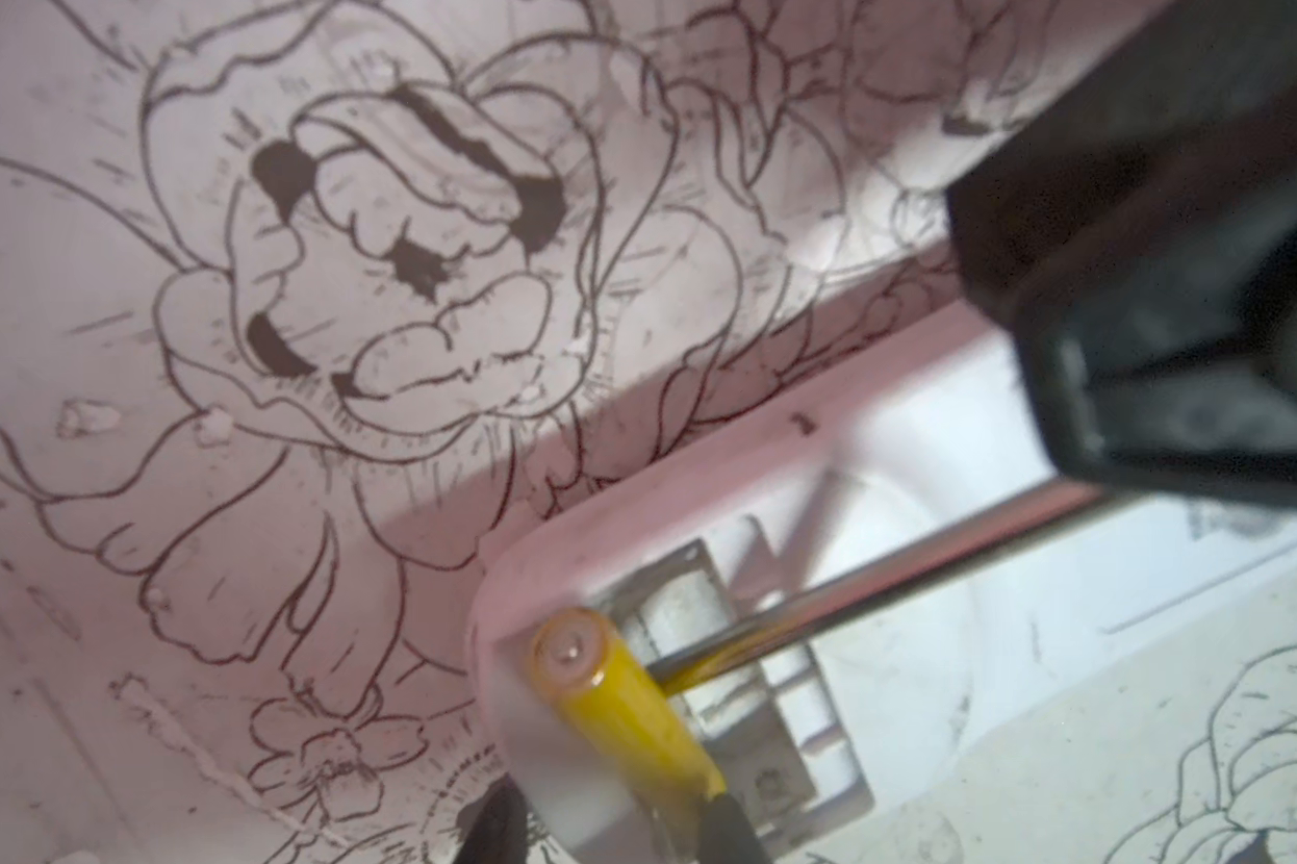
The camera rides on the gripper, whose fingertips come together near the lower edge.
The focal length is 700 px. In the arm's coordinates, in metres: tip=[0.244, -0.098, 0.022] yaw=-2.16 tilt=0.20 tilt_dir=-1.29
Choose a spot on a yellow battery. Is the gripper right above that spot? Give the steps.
Yellow battery: at (590, 679)
Where the gripper would land: (604, 839)
Offset right in the picture ≈ -0.003 m
Offset up in the picture ≈ 0.028 m
Picture right, in the arm's axes = (cos(yaw), sin(yaw)) = (cos(-2.16), sin(-2.16)) = (-0.556, -0.831)
Picture up, in the arm's axes = (-sin(yaw), cos(yaw)) = (0.831, -0.556)
Move = offset right × picture right + offset up × picture up = -0.003 × (-0.556, -0.831) + 0.028 × (0.831, -0.556) = (0.025, -0.013) m
Goal = tip + move = (0.244, -0.098) + (0.025, -0.013) = (0.269, -0.111) m
Length of the move = √(0.025² + (-0.013)²) = 0.028 m
Lined up (within 0.02 m)? 0.028 ≥ 0.02, so no
